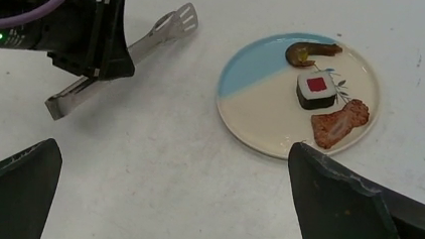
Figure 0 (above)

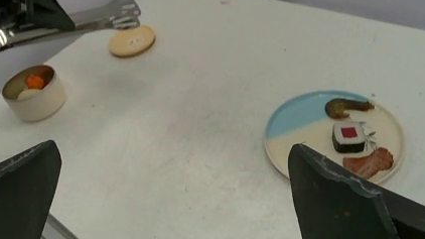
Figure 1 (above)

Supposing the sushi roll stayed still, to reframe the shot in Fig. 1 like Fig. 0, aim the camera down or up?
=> down
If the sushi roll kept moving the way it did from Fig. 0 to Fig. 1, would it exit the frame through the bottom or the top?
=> the bottom
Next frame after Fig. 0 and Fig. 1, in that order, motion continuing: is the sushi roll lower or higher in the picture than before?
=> lower
